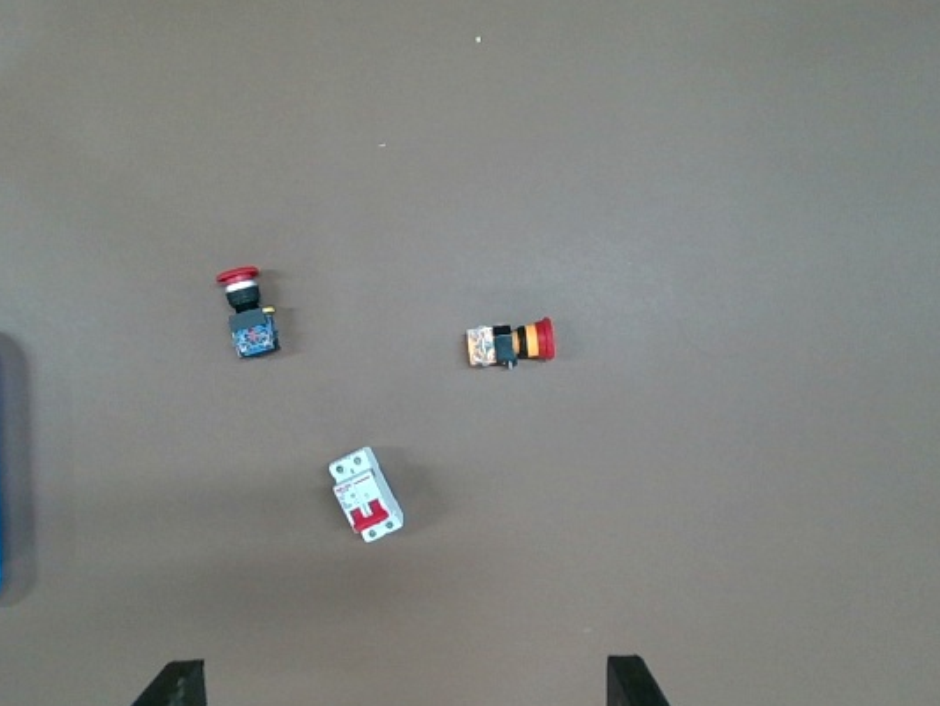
Along the image's vertical axis, the red emergency-stop button is displaced from the circuit breaker in this direction: up.
For the striped pushbutton to get to the circuit breaker, it must be dragged across the image to the left.
To sit at the horizontal centre of the frame, the red emergency-stop button should move right.
Looking at the image, the circuit breaker is positioned relative to the striped pushbutton in this vertical direction: down.
